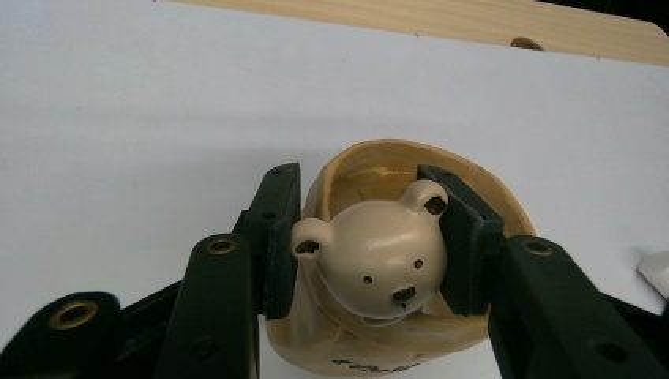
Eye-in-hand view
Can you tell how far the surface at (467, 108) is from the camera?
27.3 cm.
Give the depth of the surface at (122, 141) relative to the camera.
19.2 cm.
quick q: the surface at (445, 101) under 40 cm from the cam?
Yes.
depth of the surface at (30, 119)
18.4 cm.
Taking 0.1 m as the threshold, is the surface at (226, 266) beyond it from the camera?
No.
